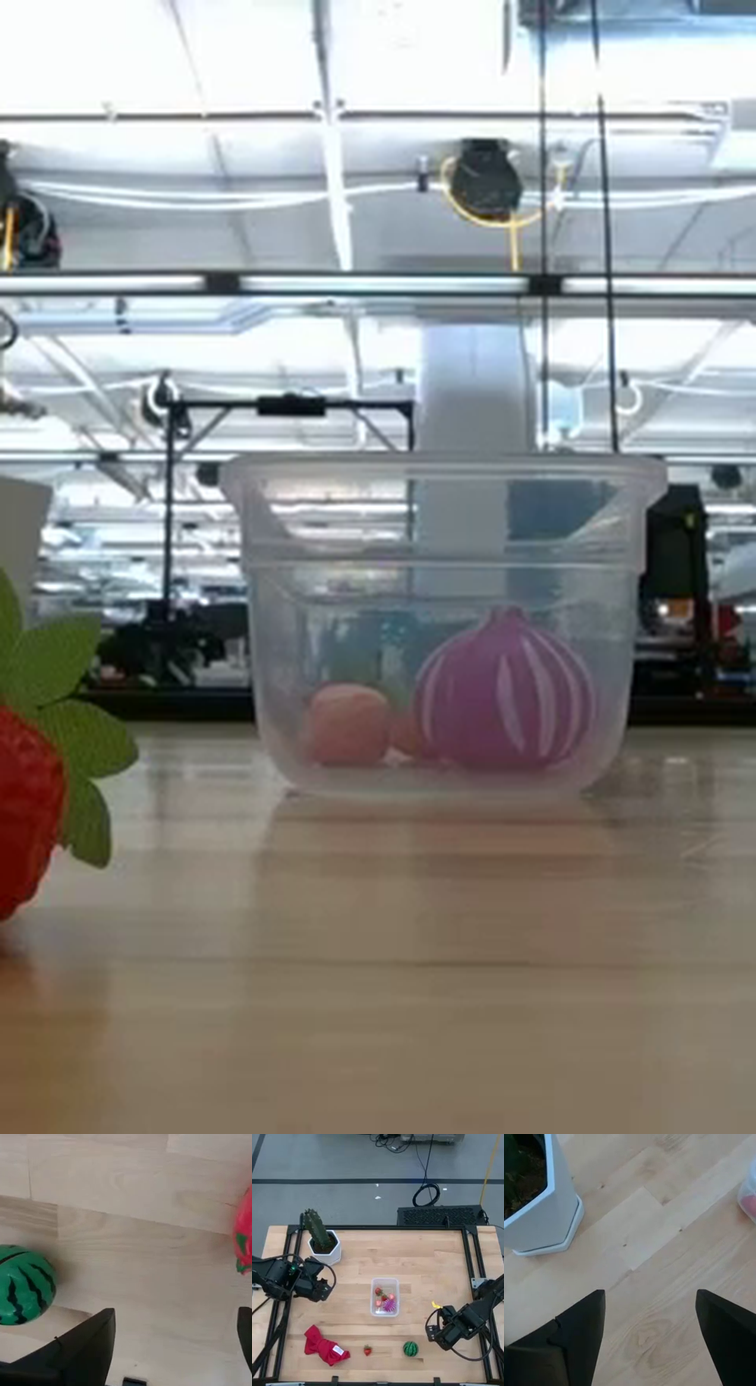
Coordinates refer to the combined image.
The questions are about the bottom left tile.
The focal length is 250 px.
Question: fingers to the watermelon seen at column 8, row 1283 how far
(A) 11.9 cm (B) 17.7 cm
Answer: A

